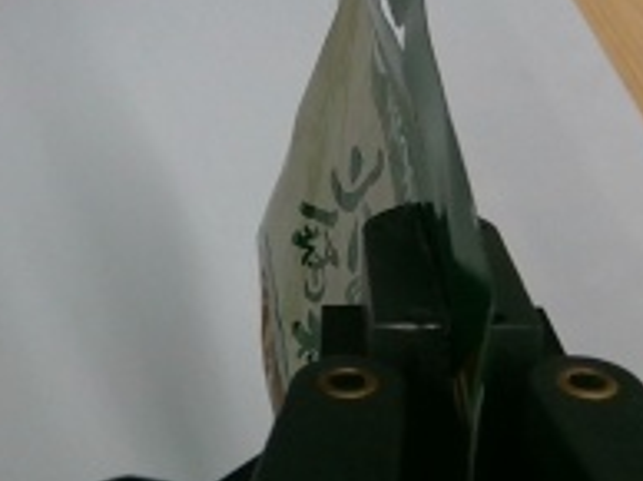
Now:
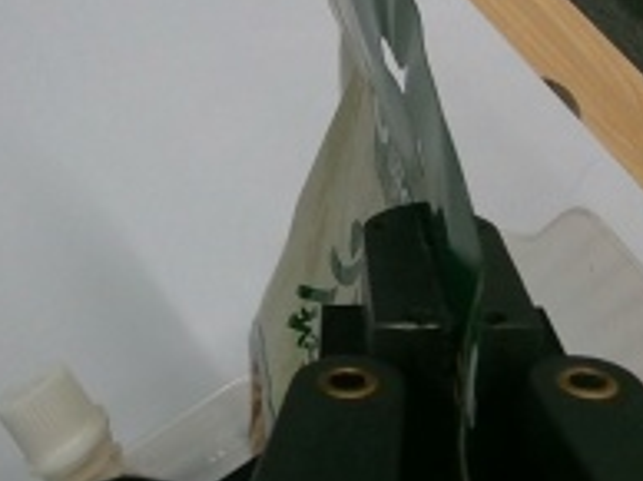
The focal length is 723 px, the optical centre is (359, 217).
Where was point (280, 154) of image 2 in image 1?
hidden
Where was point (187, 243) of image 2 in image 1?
hidden
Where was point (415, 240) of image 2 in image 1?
on the gripper
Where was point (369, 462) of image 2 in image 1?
on the gripper
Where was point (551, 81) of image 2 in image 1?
out of view
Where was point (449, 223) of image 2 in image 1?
on the gripper
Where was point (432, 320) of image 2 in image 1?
on the gripper
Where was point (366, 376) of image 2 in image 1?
on the gripper
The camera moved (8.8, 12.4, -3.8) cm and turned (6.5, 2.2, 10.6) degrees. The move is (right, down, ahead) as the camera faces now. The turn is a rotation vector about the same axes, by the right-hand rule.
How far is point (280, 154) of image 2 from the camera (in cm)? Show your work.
Same point in image 1: hidden, so can't triangulate
Depth by eye ≈ 38.3 cm
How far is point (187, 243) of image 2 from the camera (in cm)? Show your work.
Same point in image 1: hidden, so can't triangulate
Depth by eye ≈ 34.8 cm
